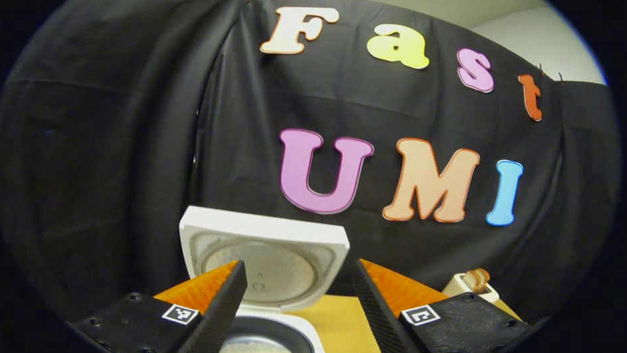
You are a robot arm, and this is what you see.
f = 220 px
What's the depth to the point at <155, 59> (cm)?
38 cm
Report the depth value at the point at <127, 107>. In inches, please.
14 in
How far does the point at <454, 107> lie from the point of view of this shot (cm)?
58 cm
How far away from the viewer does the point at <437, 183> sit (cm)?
61 cm
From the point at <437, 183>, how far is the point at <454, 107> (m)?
0.30 m
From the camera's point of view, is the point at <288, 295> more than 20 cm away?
yes
